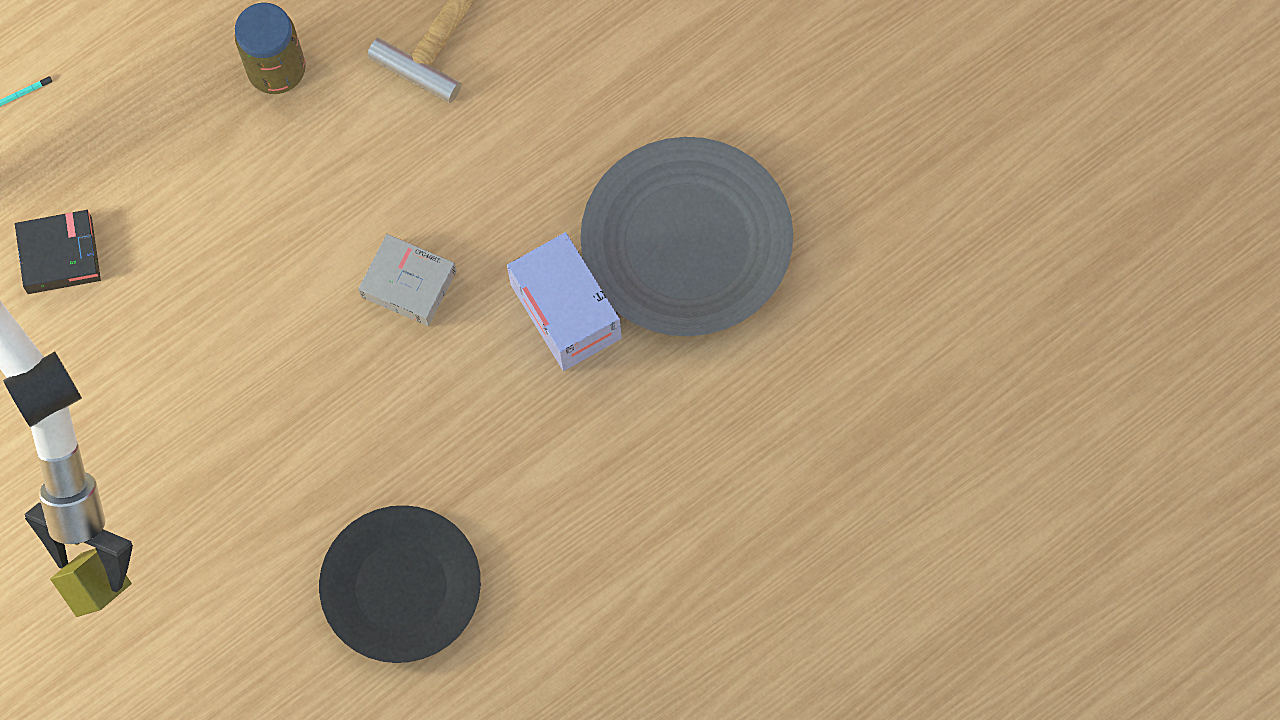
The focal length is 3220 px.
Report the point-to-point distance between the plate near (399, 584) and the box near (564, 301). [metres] Close to 0.36 metres.
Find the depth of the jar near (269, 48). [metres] 3.57 metres, roughly.
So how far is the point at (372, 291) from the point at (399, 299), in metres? Approximately 0.03 metres.
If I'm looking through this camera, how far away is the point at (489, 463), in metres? Estimated at 3.53 metres.
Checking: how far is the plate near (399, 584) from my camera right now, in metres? Roughly 3.48 metres.
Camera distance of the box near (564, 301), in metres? Maybe 3.51 metres.
